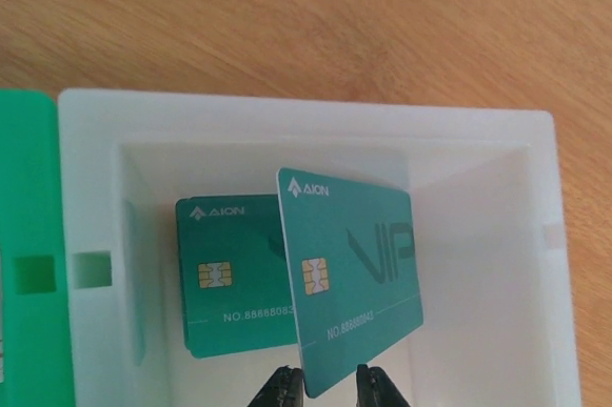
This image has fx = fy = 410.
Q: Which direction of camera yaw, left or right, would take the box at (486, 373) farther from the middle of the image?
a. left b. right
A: a
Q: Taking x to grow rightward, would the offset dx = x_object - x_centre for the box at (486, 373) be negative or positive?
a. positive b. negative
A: a
